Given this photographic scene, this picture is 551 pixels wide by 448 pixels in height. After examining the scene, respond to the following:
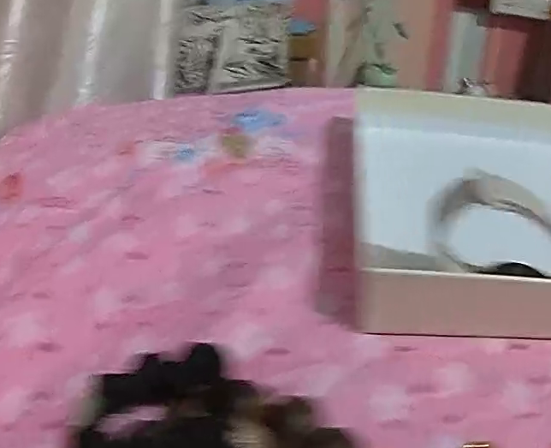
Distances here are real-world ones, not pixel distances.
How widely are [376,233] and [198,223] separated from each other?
94mm

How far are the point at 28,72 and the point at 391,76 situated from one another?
34.14 inches

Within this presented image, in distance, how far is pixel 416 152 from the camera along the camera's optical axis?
1.201 ft

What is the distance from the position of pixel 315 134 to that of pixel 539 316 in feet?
0.766

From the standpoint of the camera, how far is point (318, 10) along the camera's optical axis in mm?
1159

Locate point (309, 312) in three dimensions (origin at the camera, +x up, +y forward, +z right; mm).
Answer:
(-38, 226, 14)

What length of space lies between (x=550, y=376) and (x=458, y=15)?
3.732 feet

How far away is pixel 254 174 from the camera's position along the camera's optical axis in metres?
0.332

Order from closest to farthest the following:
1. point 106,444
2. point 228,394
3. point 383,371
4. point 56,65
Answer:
point 106,444 → point 228,394 → point 383,371 → point 56,65

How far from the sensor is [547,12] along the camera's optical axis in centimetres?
105.6

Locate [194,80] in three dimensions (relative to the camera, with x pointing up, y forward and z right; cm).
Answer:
(22.3, 79.2, -13.0)

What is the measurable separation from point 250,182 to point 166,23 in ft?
1.395

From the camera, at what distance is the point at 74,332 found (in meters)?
0.216

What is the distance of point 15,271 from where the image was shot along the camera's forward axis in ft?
0.845

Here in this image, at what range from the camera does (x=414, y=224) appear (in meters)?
0.285

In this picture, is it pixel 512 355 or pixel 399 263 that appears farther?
pixel 399 263

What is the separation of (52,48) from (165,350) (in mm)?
471

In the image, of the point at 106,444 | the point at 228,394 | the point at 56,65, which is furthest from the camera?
the point at 56,65

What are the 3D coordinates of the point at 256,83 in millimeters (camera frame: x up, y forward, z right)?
(226, 833, -37)

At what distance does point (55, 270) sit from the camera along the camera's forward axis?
0.829 feet

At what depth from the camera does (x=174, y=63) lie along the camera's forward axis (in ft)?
2.243

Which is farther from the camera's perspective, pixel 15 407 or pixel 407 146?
pixel 407 146
